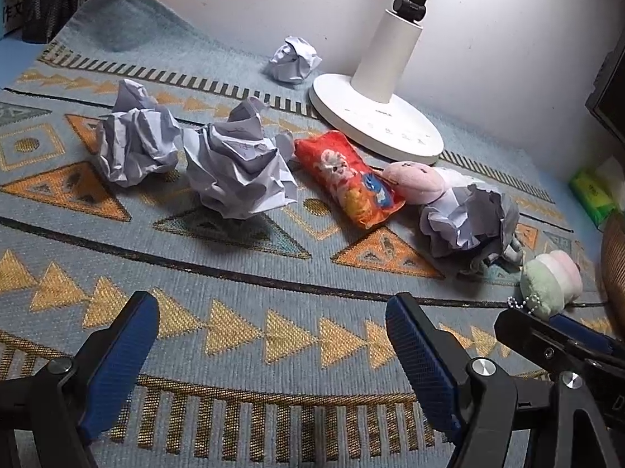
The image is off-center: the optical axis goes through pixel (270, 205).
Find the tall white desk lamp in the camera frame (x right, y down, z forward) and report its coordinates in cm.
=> [9.3, -10.1, 32.8]
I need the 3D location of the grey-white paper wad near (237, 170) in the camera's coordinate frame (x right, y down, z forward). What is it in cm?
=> [-1.5, -1.6, 15.9]
